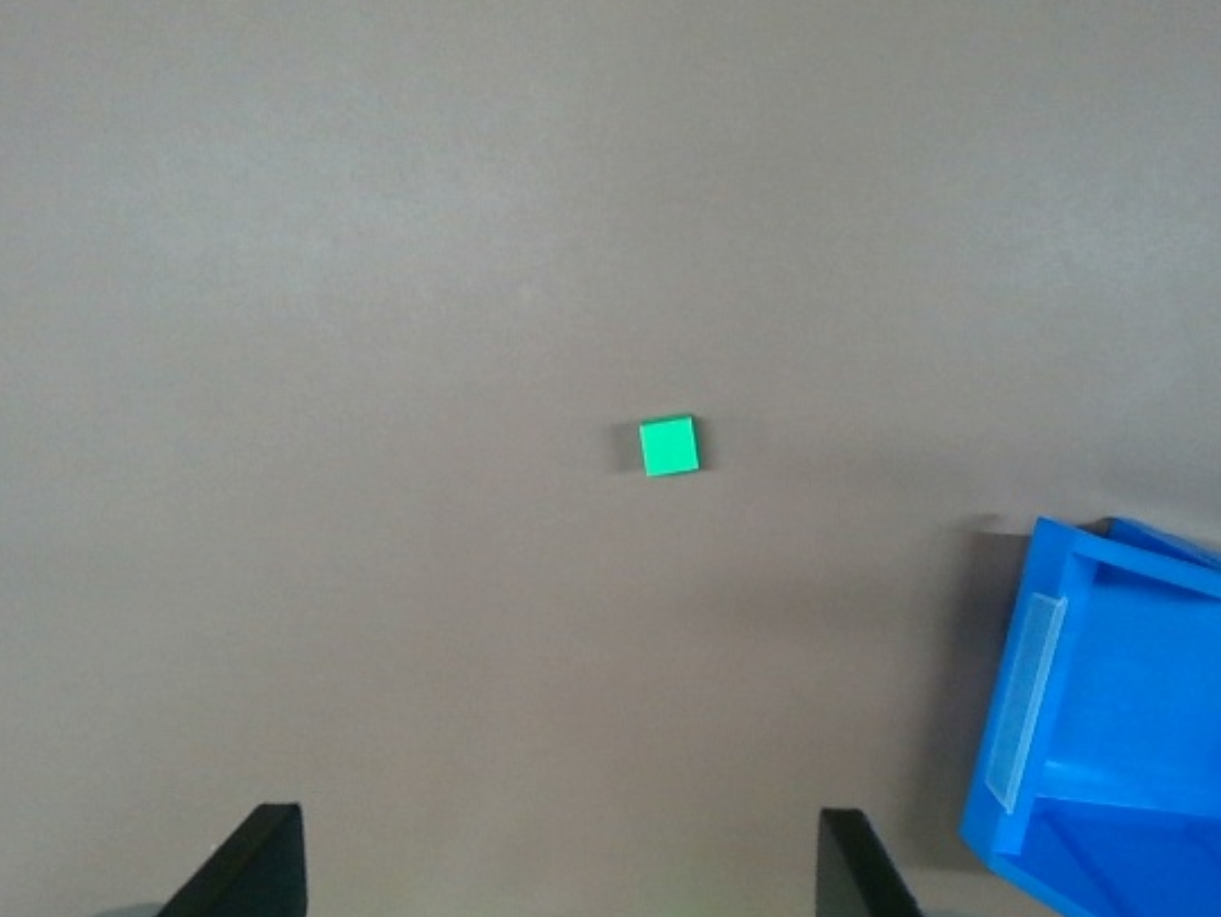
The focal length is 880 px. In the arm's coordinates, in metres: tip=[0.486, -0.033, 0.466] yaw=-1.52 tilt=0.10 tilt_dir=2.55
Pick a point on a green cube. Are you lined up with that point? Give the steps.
Green cube: pixel (667, 440)
Going straight down, the gripper lands at: (641, 514)
Gap right in the picture ≈ 0.019 m
Gap up in the picture ≈ 0.054 m
Picture right, in the arm's axes = (cos(yaw), sin(yaw)) = (cos(-1.52), sin(-1.52)) = (0.051, -0.999)
Picture up, in the arm's axes = (-sin(yaw), cos(yaw)) = (0.999, 0.051)
Move = gap right × picture right + gap up × picture up = 0.019 × (0.051, -0.999) + 0.054 × (0.999, 0.051) = (0.055, -0.016) m
Goal = tip + move = (0.486, -0.033) + (0.055, -0.016) = (0.541, -0.049) m
Length of the move = √(0.055² + (-0.016)²) = 0.057 m
Lined up (within 0.02 m)? 0.057 ≥ 0.02, so no
